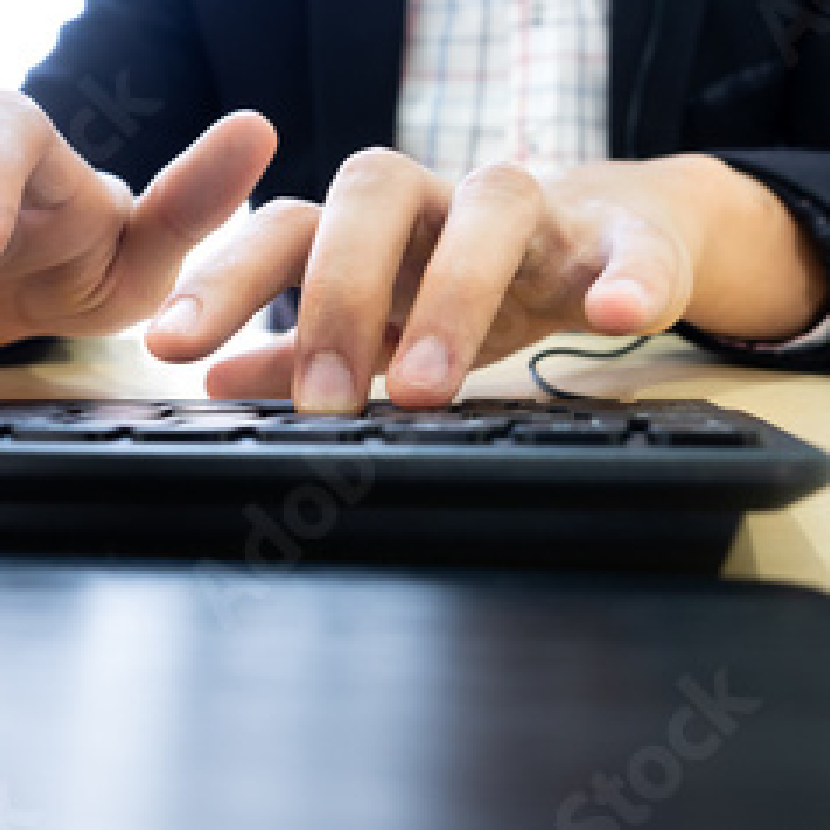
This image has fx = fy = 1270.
Could you estimate how far point 260,481 is from the camera? In cm, please. A rough figure will do. Number only.
Answer: 20
How far into the scene is the keyboard key at 569,432, counting from the camera? In cm, please. A rough figure will do. Number only.
Answer: 20
Which has the lower depth value, point 513,464 or point 351,278?
Answer: point 513,464
Estimate the distance that separates point 425,383 and point 351,278. In cm, please. A rough figure will do. Number only.
Answer: 4
